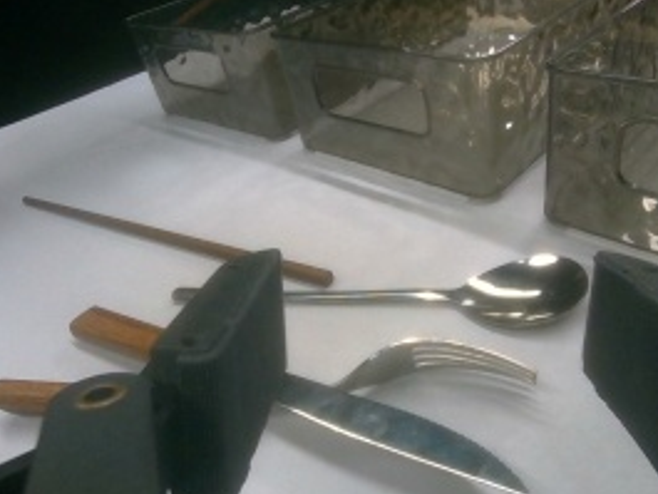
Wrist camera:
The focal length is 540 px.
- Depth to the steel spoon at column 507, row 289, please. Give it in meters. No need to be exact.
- It's roughly 0.21 meters from the lens.
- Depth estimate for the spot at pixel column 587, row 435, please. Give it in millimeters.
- It's about 164 millimeters away.
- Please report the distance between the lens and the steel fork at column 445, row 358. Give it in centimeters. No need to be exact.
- Roughly 18 centimeters from the viewpoint.
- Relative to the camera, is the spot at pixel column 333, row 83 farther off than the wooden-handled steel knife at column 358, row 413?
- yes
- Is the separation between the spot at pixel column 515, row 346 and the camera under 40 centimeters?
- yes
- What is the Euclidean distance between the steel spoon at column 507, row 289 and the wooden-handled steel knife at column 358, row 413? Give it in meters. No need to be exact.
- That's roughly 0.08 meters.
